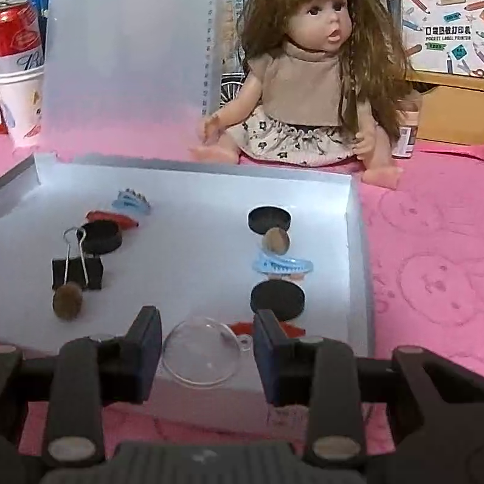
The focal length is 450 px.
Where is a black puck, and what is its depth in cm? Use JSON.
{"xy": [283, 298], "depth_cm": 26.9}
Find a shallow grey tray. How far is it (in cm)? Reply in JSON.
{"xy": [188, 257], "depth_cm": 31.9}
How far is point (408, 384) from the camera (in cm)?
7.3
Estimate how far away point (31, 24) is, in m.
0.477
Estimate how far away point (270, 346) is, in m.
0.103
